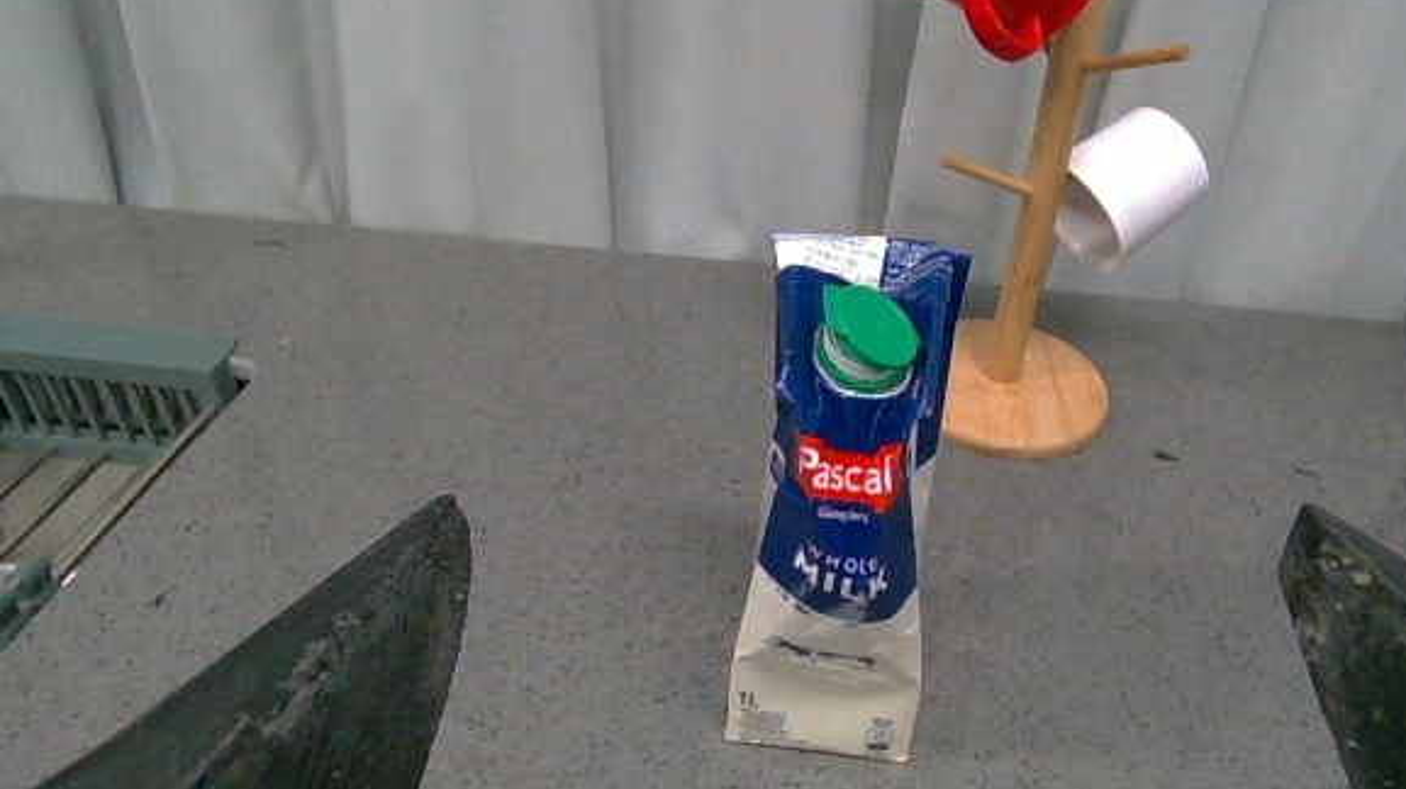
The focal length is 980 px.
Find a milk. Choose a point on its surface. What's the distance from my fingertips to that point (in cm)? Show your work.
Where the fingertips would meet: pixel (878, 533), depth ≈ 10.2 cm
Milk: pixel (841, 583), depth ≈ 30.7 cm
Ahead = object depth − fingertip depth = 30.7 − 10.2 = 20.5 cm
Right of the fingertips ≈ 0.9 cm
Down from the fingertips ≈ 5.3 cm
Distance = √(ahead² + right² + down²) = √(20.5² + 0.9² + 5.3²) = 21.2 cm
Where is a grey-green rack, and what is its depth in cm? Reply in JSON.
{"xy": [96, 390], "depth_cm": 60.2}
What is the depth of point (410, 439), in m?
0.542
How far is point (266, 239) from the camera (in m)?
0.721
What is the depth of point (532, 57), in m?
0.661
